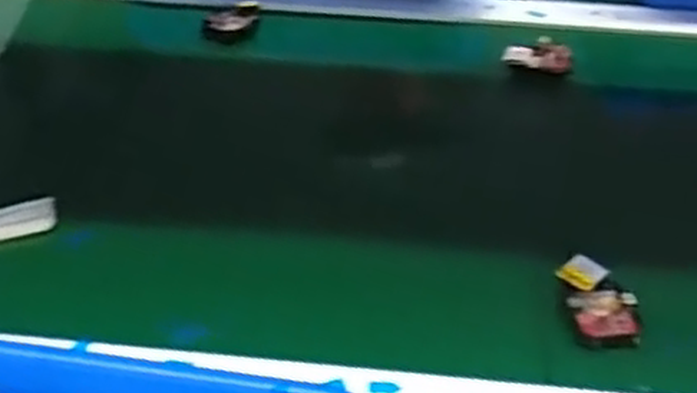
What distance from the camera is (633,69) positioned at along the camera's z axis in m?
0.812

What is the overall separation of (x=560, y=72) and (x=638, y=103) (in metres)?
0.280

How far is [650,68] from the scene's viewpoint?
2.663ft

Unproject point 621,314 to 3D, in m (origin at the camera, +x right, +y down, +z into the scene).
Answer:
(0.147, 0.063, 0.492)

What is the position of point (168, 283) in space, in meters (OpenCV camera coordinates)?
(-0.124, 0.059, 0.627)

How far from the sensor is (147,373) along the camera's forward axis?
43.0cm

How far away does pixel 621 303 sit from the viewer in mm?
498

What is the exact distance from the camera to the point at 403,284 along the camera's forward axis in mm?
676

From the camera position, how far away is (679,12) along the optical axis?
0.755 m

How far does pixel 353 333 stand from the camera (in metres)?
0.681

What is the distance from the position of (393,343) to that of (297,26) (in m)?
0.272

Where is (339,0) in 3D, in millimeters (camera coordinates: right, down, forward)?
(-8, -168, 762)

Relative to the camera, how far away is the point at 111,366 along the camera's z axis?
1.412ft

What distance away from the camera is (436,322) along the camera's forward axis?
0.672m
